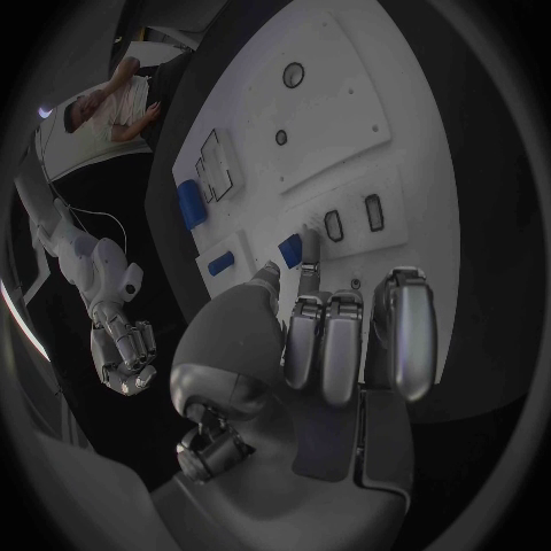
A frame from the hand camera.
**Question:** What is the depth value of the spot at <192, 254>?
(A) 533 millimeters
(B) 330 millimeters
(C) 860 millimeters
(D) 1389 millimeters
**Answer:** B

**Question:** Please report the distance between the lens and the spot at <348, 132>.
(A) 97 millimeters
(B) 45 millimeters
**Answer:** A

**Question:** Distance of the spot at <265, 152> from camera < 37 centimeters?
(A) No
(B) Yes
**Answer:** B

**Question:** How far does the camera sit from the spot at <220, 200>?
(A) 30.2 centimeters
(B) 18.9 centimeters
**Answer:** B

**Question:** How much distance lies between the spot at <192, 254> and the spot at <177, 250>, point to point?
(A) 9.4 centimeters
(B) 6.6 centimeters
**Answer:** A

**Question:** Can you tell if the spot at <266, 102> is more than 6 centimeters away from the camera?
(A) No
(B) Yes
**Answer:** B

